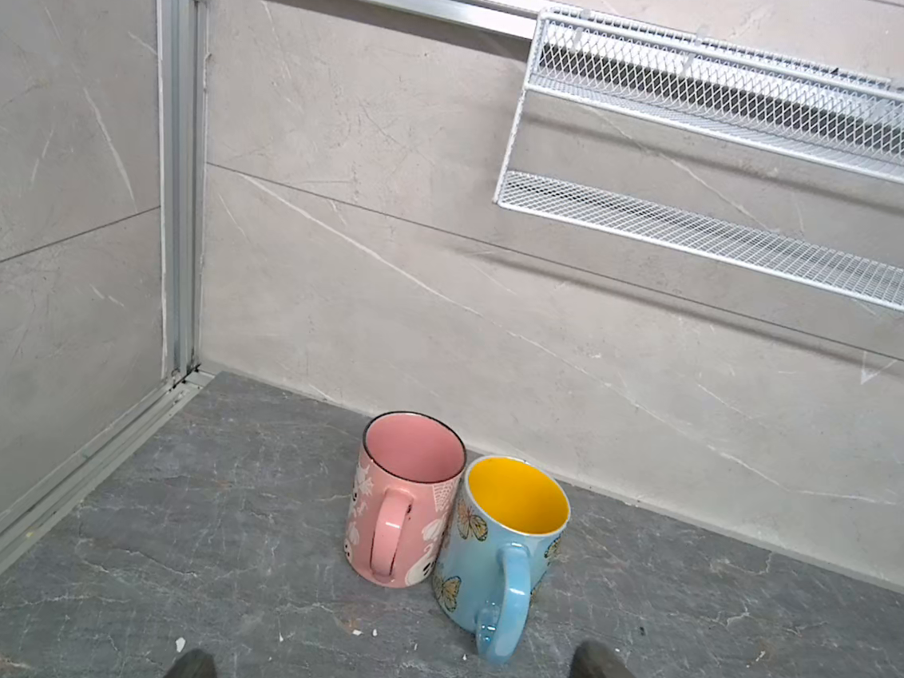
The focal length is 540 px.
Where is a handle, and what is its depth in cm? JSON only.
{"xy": [493, 637], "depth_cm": 36.7}
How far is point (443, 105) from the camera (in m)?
0.53
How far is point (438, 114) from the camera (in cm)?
53.7
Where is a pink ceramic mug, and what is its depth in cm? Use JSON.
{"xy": [414, 451], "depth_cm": 47.2}
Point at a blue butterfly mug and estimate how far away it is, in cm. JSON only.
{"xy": [472, 574], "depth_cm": 40.9}
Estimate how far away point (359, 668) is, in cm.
39.8
